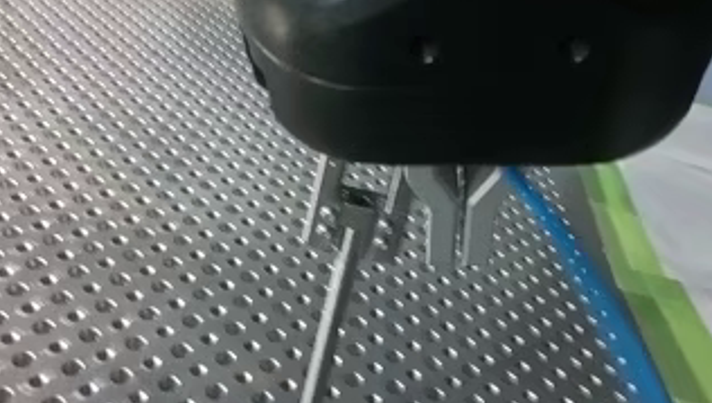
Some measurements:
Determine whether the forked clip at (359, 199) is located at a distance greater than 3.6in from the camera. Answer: Yes.
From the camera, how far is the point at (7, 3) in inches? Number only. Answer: 23.7
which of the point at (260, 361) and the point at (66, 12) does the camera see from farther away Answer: point at (66, 12)
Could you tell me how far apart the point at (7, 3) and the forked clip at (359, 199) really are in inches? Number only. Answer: 19.9
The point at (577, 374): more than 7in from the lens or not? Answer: Yes.
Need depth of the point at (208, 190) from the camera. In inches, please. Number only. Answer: 17.0
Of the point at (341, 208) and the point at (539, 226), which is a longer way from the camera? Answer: point at (539, 226)
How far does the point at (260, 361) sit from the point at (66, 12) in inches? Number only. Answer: 16.9
